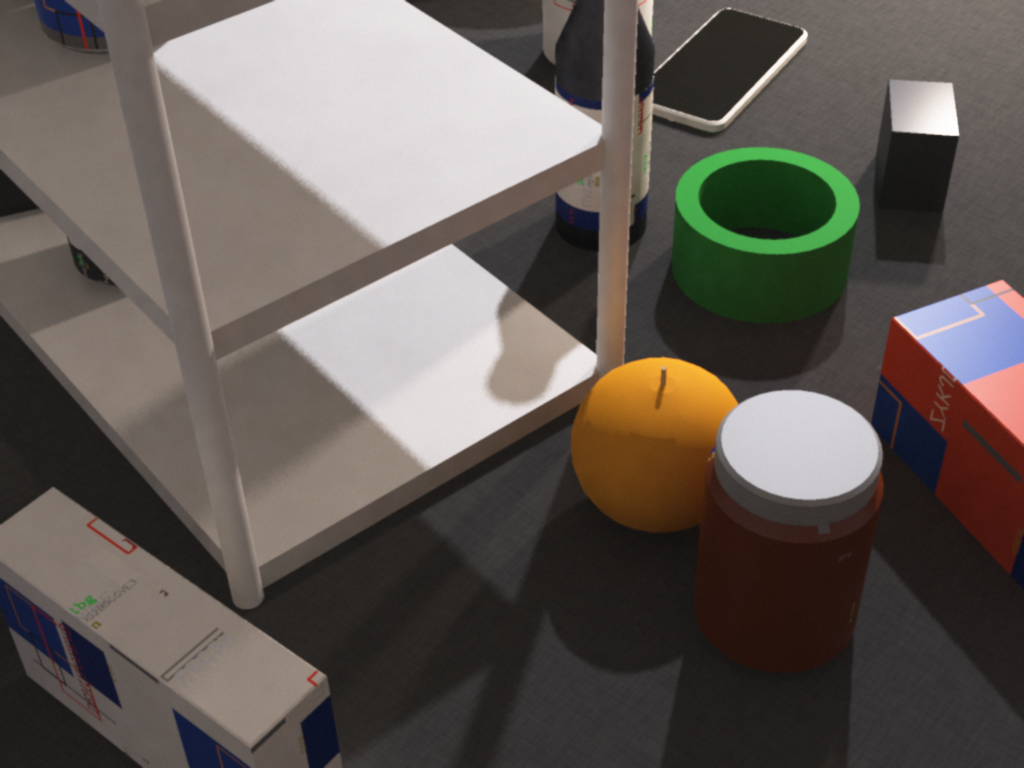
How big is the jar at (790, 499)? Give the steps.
Physical size ≈ 12.3 cm
Opposite edges: (757, 669), (812, 392)
Size in pixels = √((812 - 757)² + (669 - 392)²) = 282 px
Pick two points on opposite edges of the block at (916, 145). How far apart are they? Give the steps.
Physical size ≈ 7.8 cm
Opposite edges: (912, 210), (921, 81)
Size in pixels = √((921 - 912)² + (210 - 81)²) = 129 px
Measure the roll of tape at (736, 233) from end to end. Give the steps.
Physical size ≈ 9.8 cm
Opposite edges: (674, 229), (853, 241)
Size in pixels = √((853 - 674)² + (241 - 229)²) = 179 px
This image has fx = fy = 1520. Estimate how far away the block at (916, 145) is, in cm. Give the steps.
Depth = focal length · physical size / size in pixels = 1520 · 7.8 / 129 = 91.9 cm
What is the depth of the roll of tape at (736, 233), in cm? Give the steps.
Depth = focal length · physical size / size in pixels = 1520 · 9.8 / 179 = 83.2 cm
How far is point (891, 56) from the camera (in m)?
1.042
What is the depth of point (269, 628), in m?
0.687
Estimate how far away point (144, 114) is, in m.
0.517
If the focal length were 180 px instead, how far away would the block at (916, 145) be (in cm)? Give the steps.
Depth = focal length · physical size / size in pixels = 180 · 7.8 / 129 = 10.9 cm
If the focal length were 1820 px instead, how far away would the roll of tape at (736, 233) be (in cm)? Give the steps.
Depth = focal length · physical size / size in pixels = 1820 · 9.8 / 179 = 99.6 cm
